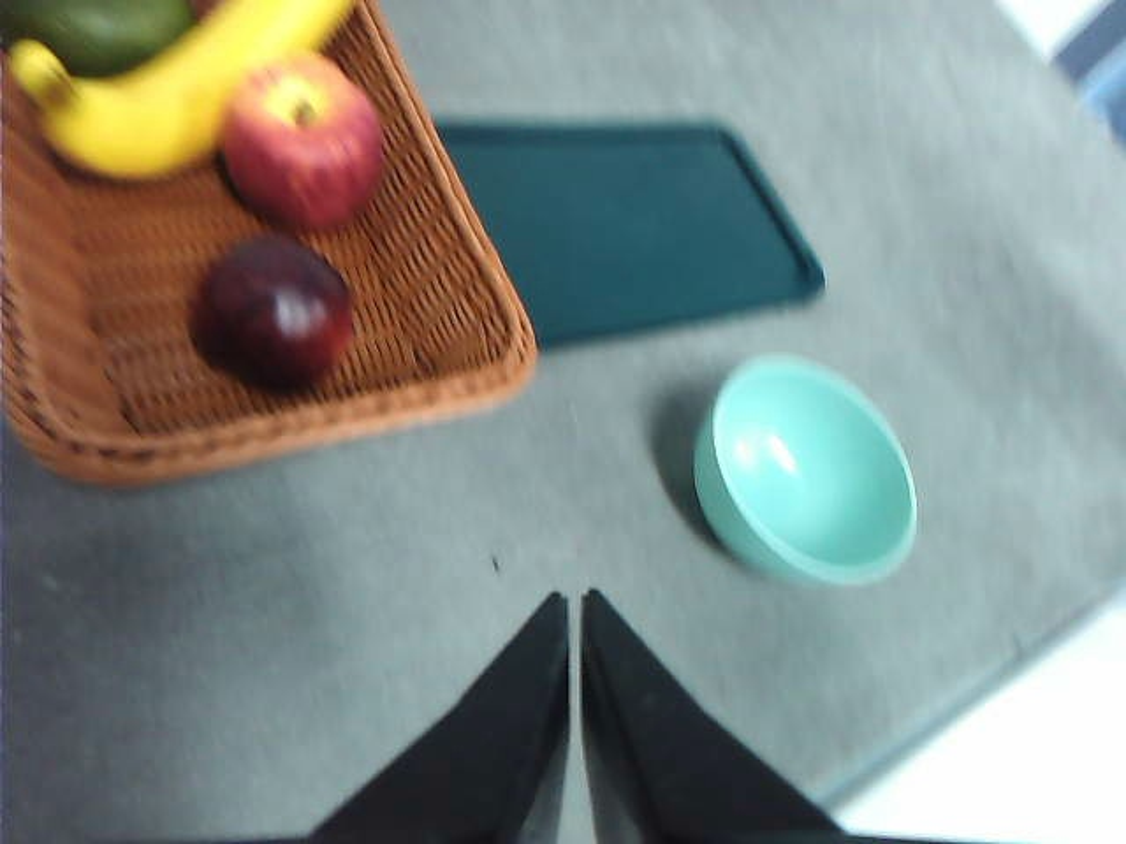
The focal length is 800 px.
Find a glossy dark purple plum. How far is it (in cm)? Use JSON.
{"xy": [273, 312], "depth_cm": 30.8}
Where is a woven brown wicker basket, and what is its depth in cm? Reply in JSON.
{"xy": [449, 283], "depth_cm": 37.7}
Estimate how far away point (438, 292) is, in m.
0.38
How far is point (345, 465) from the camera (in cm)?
35.9
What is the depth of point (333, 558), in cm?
33.8
